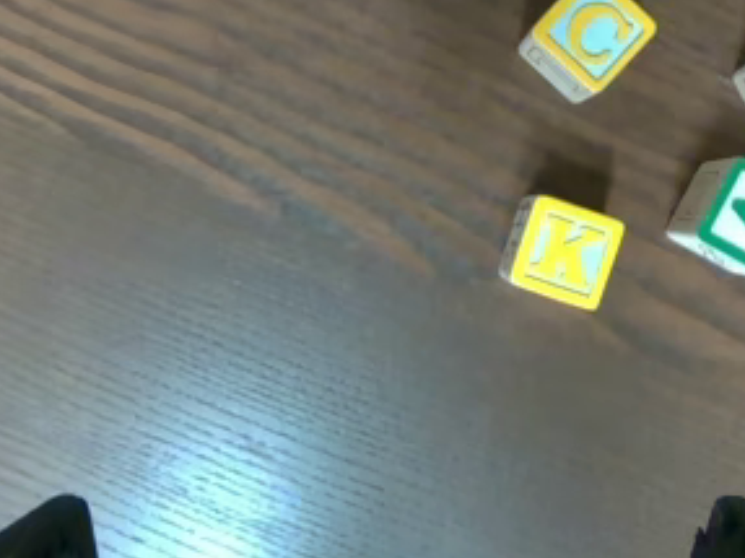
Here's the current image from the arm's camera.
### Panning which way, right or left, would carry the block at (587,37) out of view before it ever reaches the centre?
Left

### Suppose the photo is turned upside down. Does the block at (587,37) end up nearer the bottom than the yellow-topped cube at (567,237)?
Yes

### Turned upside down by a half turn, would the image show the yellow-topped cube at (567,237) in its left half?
Yes

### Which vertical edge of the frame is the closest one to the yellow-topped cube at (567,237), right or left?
Right

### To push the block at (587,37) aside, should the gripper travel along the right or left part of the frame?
Right

